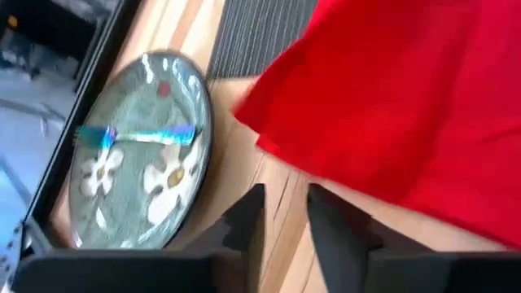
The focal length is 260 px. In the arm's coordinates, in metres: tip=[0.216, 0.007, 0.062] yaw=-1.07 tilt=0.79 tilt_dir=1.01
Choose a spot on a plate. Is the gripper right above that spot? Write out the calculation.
Plate: pixel (142, 155)
Where the gripper would land: (326, 208)
Offset right in the image: about -0.181 m
Offset up in the image: about 0.061 m
Image right, in the arm's axes = (cos(yaw), sin(yaw)) = (cos(-1.07), sin(-1.07)) = (0.480, -0.877)
Image up, in the arm's axes = (-sin(yaw), cos(yaw)) = (0.877, 0.480)
Move = offset right * image right + offset up * image up = -0.181 * (0.480, -0.877) + 0.061 * (0.877, 0.480) = (-0.033, 0.188) m
New position = tip + move = (0.216, 0.007) + (-0.033, 0.188) = (0.183, 0.195) m
Length of the move = sqrt((-0.033)^2 + 0.188^2) = 0.191 m
Lined up (within 0.02 m)? 0.191 >= 0.02, so no
